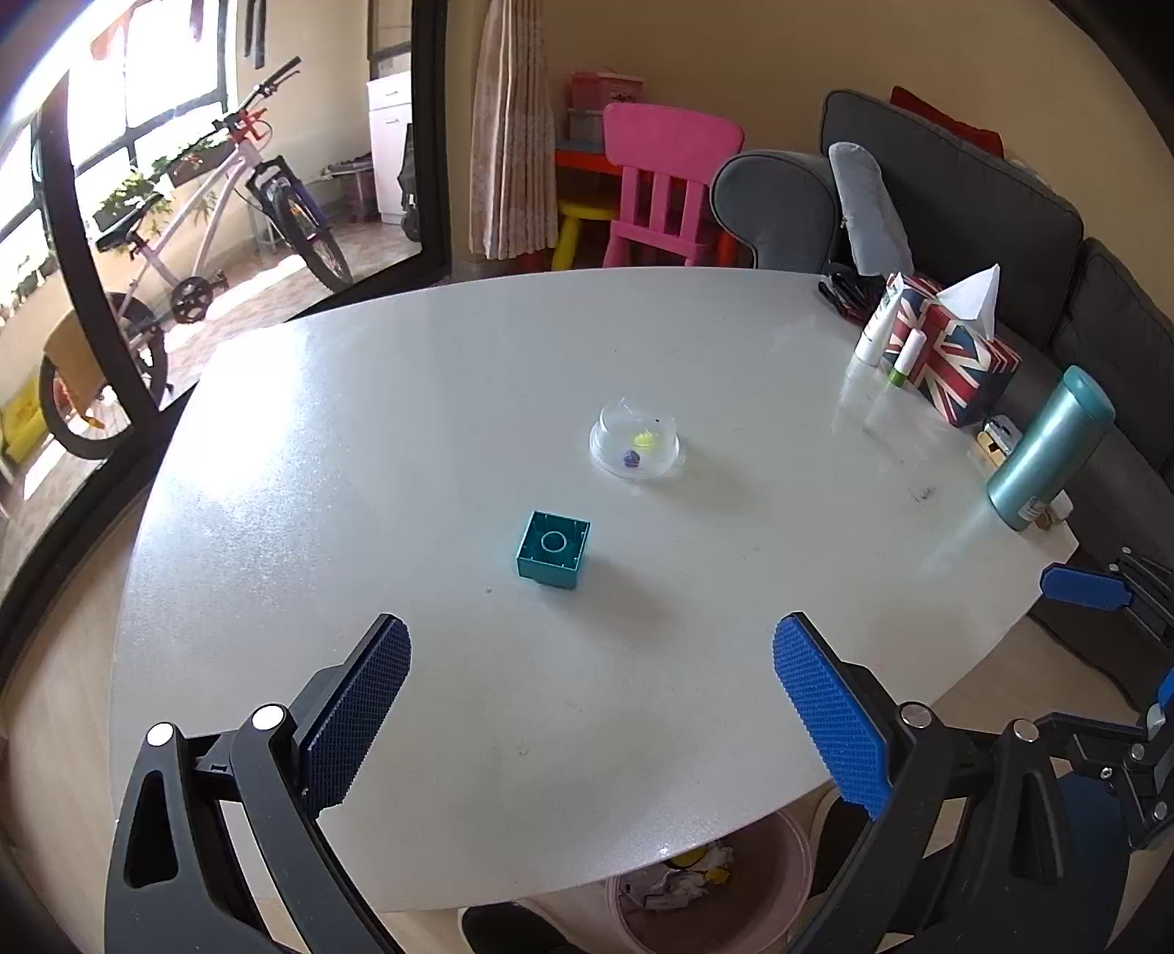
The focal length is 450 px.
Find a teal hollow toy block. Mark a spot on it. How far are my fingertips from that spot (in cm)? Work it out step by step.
Where the fingertips would meet: pixel (593, 615), depth ≈ 13.1 cm
Teal hollow toy block: pixel (552, 544), depth ≈ 23.7 cm
Forward = object depth - fingertip depth = 23.7 - 13.1 = 10.6 cm
Right of the fingertips ≈ -2.2 cm
Down from the fingertips ≈ -1.0 cm
Straight-line distance = √(forward² + right² + down²) = √(10.6² + (-2.2)² + (-1.0)²) = 10.9 cm
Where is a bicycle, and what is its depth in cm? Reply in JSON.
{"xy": [279, 183], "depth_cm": 91.3}
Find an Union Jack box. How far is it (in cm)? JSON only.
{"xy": [963, 369], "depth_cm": 33.9}
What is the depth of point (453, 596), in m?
0.230
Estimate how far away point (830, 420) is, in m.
0.349
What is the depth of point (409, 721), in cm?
18.6
